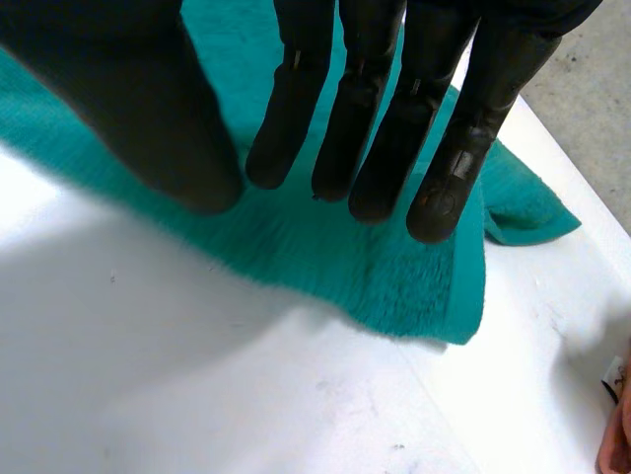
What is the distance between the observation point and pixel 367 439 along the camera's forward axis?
16.1cm

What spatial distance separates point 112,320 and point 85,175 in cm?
5.8

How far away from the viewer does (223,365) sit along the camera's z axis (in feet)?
0.468

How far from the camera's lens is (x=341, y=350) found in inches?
6.89

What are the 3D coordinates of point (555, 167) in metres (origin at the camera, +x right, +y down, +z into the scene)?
(0.321, -0.088, 0.508)

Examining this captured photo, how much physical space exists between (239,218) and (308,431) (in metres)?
0.093

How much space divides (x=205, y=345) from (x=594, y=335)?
33.3 centimetres

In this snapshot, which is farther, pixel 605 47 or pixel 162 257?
pixel 605 47

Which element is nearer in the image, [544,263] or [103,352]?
[103,352]

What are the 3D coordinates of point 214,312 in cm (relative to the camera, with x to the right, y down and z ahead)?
(-3.8, 3.1, 15.1)

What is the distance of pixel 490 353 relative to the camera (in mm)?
234

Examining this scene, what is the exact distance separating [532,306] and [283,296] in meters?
0.215

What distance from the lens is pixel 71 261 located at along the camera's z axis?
0.430 ft

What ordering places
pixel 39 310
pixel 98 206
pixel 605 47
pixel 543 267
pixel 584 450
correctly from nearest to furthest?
pixel 39 310 < pixel 98 206 < pixel 584 450 < pixel 543 267 < pixel 605 47

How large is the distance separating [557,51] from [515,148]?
229mm

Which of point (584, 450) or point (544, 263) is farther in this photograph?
point (544, 263)

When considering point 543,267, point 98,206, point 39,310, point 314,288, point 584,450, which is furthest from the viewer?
point 543,267

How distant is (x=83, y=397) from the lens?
4.54 inches

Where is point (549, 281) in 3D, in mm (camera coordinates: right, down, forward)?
(200, 40, 324)

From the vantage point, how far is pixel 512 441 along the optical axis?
0.208 meters

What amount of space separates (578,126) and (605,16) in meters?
0.141

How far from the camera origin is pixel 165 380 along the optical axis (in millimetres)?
130

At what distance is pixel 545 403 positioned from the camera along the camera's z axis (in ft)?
0.792
